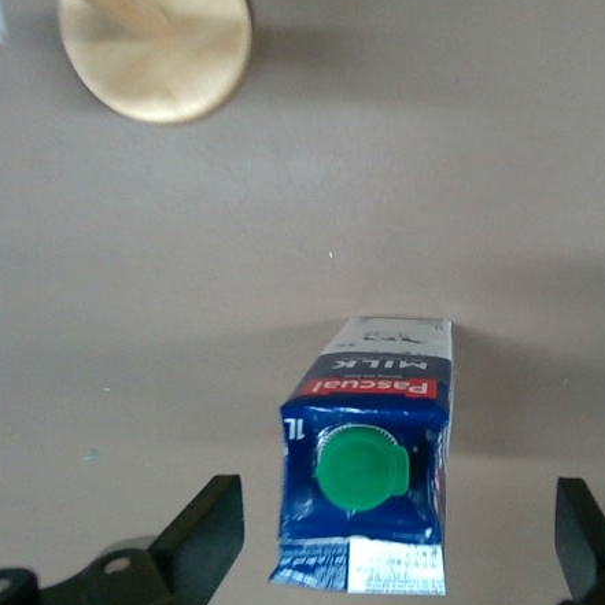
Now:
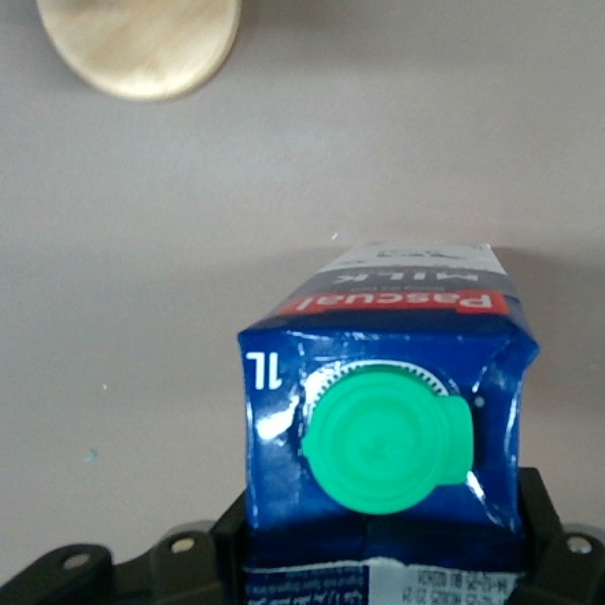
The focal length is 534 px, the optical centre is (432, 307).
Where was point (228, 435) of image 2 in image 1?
[224, 437]
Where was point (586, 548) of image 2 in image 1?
on the gripper
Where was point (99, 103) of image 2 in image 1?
[114, 124]
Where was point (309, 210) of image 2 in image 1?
[308, 230]
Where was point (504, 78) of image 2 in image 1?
[490, 117]
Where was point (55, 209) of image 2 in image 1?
[67, 221]
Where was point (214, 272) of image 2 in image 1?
[217, 284]
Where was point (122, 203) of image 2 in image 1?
[132, 218]
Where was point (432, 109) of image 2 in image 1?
[425, 141]
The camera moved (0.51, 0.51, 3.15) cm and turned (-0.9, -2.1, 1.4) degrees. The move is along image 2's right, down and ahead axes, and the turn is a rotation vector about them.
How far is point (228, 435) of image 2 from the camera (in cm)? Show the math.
Match in image 1: (224, 437)
Lens distortion: small
Without the rotation = (224, 437) rotated by (0.9, 2.1, -1.4) degrees = (250, 431)
Disparity in x = 250 - 228 = 22 px
Pixels from centre = 250 - 432 = -182 px
Depth = (focal length * move right - pixels from centre * move ahead) / disparity = (534 * 0.51 - (-182) * 3.15) / 22 = (272.34 - (-573.3)) / 22 = 845.64 / 22 = 38.4 cm
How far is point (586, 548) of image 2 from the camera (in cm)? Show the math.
Match in image 1: it moves with the camera, so can't triangulate
Estimated depth ≈ 11.1 cm
